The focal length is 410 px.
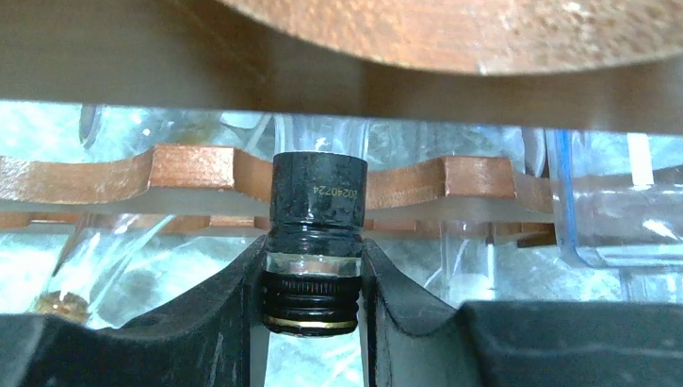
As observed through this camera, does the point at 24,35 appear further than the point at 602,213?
No

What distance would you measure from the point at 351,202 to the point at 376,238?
155mm

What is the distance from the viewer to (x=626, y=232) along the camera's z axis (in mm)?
109

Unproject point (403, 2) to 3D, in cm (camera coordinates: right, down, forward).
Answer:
(0.7, -2.2, 4.7)

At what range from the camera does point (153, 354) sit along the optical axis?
0.158 feet

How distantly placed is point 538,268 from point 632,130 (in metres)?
0.27

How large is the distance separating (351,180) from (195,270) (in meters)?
0.18

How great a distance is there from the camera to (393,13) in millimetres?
47

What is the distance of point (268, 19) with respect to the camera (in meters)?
0.04

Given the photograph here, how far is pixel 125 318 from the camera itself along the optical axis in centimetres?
25.4

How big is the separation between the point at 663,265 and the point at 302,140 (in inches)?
4.08

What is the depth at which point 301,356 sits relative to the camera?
26.5 centimetres

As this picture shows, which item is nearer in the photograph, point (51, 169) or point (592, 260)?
point (592, 260)

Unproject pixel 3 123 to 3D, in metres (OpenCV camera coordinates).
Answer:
(-0.224, -0.047, 0.264)

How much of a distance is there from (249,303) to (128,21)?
0.07 meters

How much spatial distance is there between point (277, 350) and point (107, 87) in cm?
24.4

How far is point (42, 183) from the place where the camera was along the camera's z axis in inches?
5.52

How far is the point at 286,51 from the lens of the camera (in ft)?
0.14

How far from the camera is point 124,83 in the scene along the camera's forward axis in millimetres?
49

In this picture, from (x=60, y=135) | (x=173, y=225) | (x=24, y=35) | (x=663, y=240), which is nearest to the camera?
(x=24, y=35)

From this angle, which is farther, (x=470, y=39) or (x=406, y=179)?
(x=406, y=179)

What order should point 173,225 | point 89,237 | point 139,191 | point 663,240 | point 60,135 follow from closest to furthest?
1. point 663,240
2. point 139,191
3. point 89,237
4. point 173,225
5. point 60,135

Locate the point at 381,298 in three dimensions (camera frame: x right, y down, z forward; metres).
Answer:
(0.008, 0.022, 0.087)
